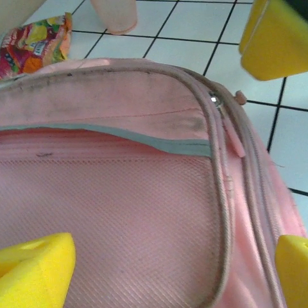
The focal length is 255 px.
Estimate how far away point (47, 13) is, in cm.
50.4
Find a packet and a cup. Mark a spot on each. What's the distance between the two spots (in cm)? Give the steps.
Packet: pixel (25, 48), depth ≈ 38.8 cm
Cup: pixel (114, 13), depth ≈ 38.6 cm
Gap in the image plane ≈ 14.9 cm
Depth gap = 38.8 - 38.6 = 0.2 cm
Straight-line distance = sqrt(gap in the image plane^2 + depth gap^2) = sqrt(14.9^2 + 0.2^2) = 14.9 cm
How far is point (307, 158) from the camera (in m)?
0.253
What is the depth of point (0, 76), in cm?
39.3
